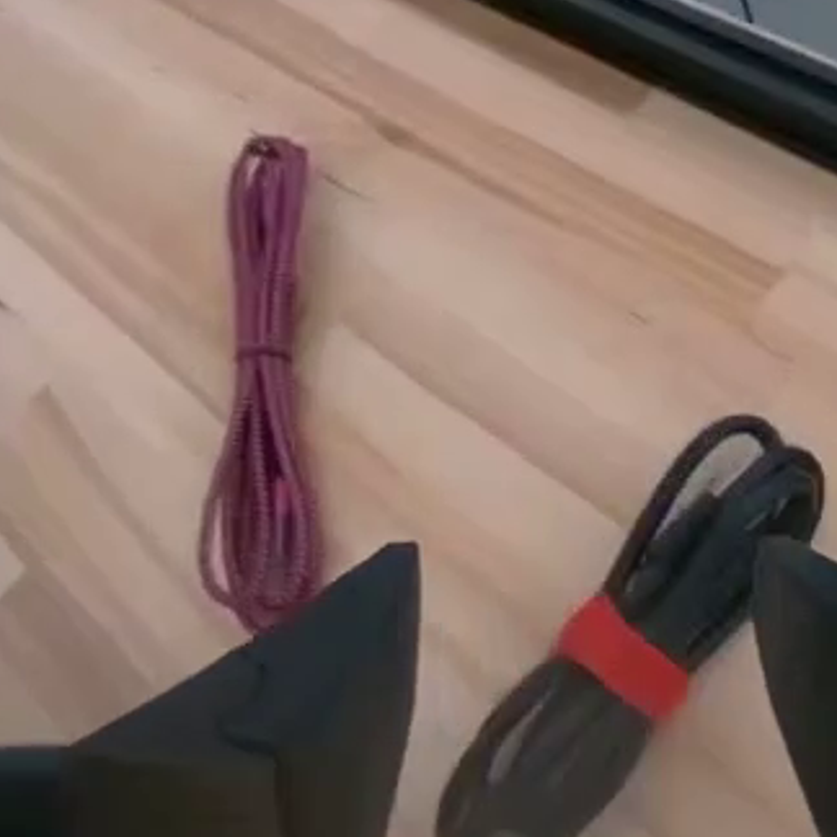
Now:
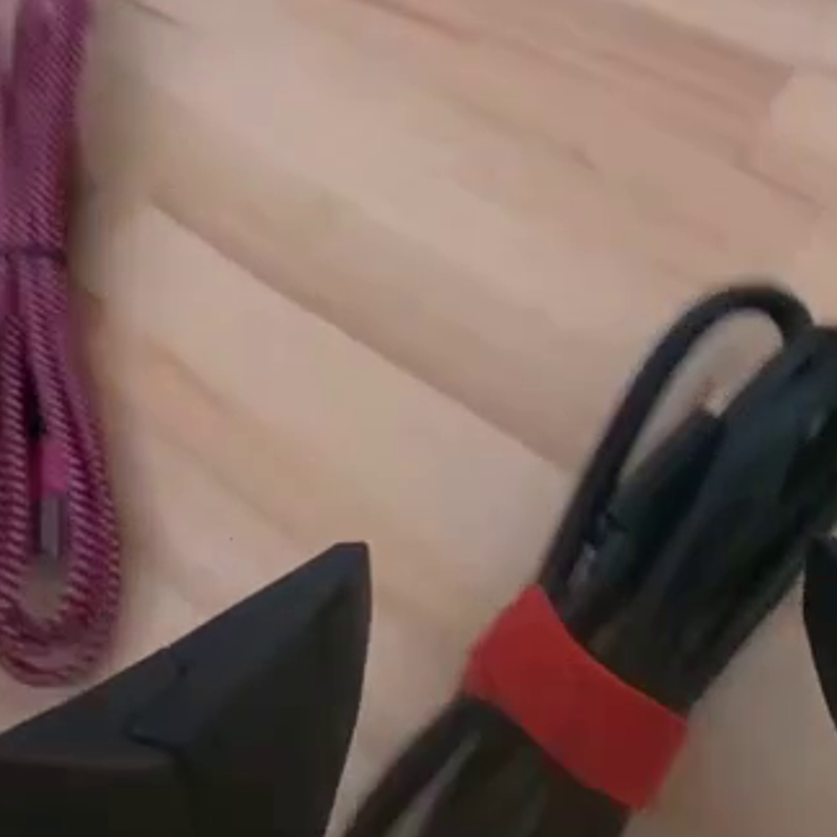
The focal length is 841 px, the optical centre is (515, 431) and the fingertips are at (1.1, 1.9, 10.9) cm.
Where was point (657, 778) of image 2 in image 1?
[673, 710]
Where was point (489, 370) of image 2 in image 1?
[573, 457]
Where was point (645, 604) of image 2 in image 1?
[669, 608]
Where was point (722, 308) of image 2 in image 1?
[727, 432]
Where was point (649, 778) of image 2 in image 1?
[666, 712]
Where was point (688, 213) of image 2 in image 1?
[708, 362]
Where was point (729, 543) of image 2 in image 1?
[720, 575]
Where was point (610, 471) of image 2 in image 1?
[650, 528]
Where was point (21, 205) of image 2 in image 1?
[264, 321]
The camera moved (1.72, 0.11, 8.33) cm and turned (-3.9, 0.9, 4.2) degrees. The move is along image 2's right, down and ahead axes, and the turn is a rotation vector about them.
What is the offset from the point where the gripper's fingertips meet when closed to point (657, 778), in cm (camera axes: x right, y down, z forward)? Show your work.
Same point in image 1: (673, 710)
Lens distortion: small
Corrected for the turn = (673, 710) rotated by (3.9, -0.9, -4.2) degrees = (674, 636)
Parallax in y = 636 - 778 = -142 px
Pixels from centre = 636 - 431 = 205 px
Depth = (focal length * move down - pixels from centre * move ahead) / parallax = (841 * 0.11 - 205 * 8.33) / (-142) = (92.51 - 1707.65) / (-142) = -1615.14 / (-142) = 11.4 cm
Right of the camera = (x - centre x) * depth / focal length = (657 - 515) * 11.4 / 841 = 1.9 cm
Down from the camera = (y - centre y) * depth / focal length = (778 - 431) * 11.4 / 841 = 4.7 cm
From the fingertips = (right, down, depth) - fingertips = (1.9, 4.7, 11.4) - (1.1, 1.9, 10.9) = (0.8, 2.8, 0.5) cm
Would the fingertips close on that exact spot? no
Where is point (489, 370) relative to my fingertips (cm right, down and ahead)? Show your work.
Same point in image 1: (573, 457)
Lens distortion: small
Corrected for the turn = (573, 457) rotated by (3.9, -0.9, -4.2) degrees = (559, 396)
Parallax in x = 559 - 489 = 70 px
Pixels from centre = 559 - 515 = 44 px
Depth = (focal length * move right - pixels from centre * move ahead) / parallax = (841 * 1.72 - 44 * 8.33) / 70 = (1446.52 - 366.52) / 70 = 1080 / 70 = 15.4 cm
Right of the camera = (x - centre x) * depth / focal length = (489 - 515) * 15.4 / 841 = -0.5 cm
Down from the camera = (y - centre y) * depth / focal length = (370 - 431) * 15.4 / 841 = -1.1 cm
From the fingertips = (right, down, depth) - fingertips = (-0.5, -1.1, 15.4) - (1.1, 1.9, 10.9) = (-1.6, -3.0, 4.5) cm
Would the fingertips close on that exact spot? no
